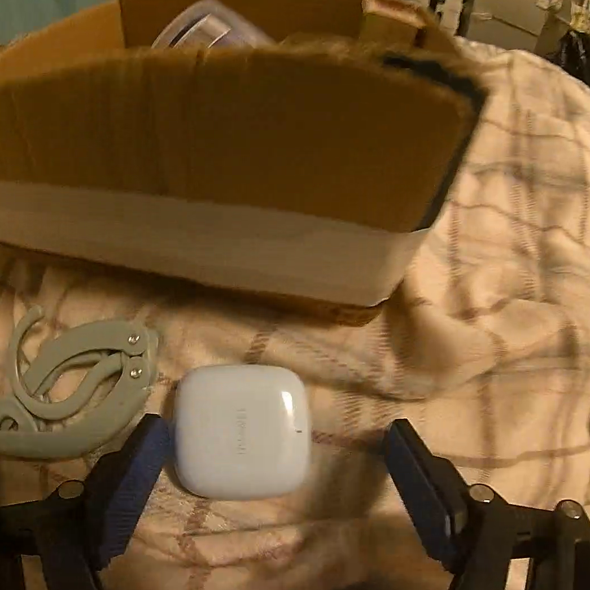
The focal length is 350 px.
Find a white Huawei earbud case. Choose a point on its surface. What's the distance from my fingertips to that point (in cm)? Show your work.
Where the fingertips would meet: pixel (279, 423), depth ≈ 12.9 cm
White Huawei earbud case: pixel (241, 419), depth ≈ 11.4 cm
Ahead = object depth - fingertip depth = 11.4 - 12.9 = -1.5 cm
Right of the fingertips ≈ -1.3 cm
Down from the fingertips ≈ -0.6 cm
Distance = sqrt(ahead^2 + right^2 + down^2) = sqrt((-1.5)^2 + (-1.3)^2 + (-0.6)^2) = 2.1 cm
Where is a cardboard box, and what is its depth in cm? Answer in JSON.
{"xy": [284, 169], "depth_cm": 8.1}
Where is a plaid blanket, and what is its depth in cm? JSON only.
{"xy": [529, 342], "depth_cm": 12.0}
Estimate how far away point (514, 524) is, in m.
0.056
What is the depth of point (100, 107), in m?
0.068
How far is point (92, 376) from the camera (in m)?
0.126
